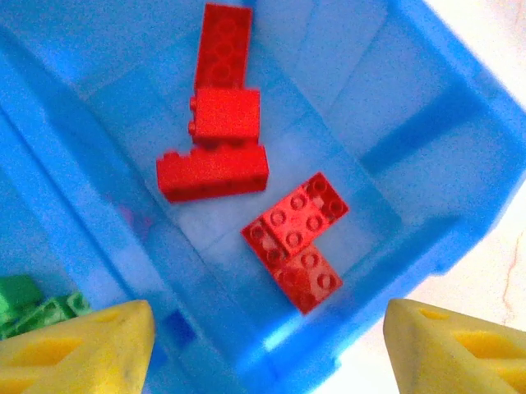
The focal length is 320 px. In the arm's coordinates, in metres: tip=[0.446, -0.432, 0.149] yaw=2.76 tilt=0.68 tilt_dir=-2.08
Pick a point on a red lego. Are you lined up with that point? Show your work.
Red lego: pixel (225, 112)
Spot straight below the gripper: (251, 291)
Error right in the image ≈ -0.017 m
Error up in the image ≈ 0.104 m
Image right, in the arm's axes = (cos(yaw), sin(yaw)) = (cos(2.76), sin(2.76)) = (-0.928, 0.372)
Image up, in the arm's axes = (-sin(yaw), cos(yaw)) = (-0.372, -0.928)
Move = error right × image right + error up × image up = -0.017 × (-0.928, 0.372) + 0.104 × (-0.372, -0.928) = (-0.023, -0.103) m
New position = tip + move = (0.446, -0.432) + (-0.023, -0.103) = (0.423, -0.535) m
Length of the move = √((-0.023)² + (-0.103)²) = 0.106 m
Lined up (within 0.02 m)? 0.106 ≥ 0.02, so no
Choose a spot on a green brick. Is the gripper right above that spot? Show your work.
Green brick: pixel (19, 290)
Spot straight below the gripper: (251, 291)
Error right in the image ≈ -0.132 m
Error up in the image ≈ 0.003 m
Image right, in the arm's axes = (cos(yaw), sin(yaw)) = (cos(2.76), sin(2.76)) = (-0.928, 0.372)
Image up, in the arm's axes = (-sin(yaw), cos(yaw)) = (-0.372, -0.928)
Move = error right × image right + error up × image up = -0.132 × (-0.928, 0.372) + 0.003 × (-0.372, -0.928) = (0.121, -0.052) m
New position = tip + move = (0.446, -0.432) + (0.121, -0.052) = (0.567, -0.484) m
Length of the move = √(0.121² + (-0.052)²) = 0.132 m
Lined up (within 0.02 m)? 0.132 ≥ 0.02, so no
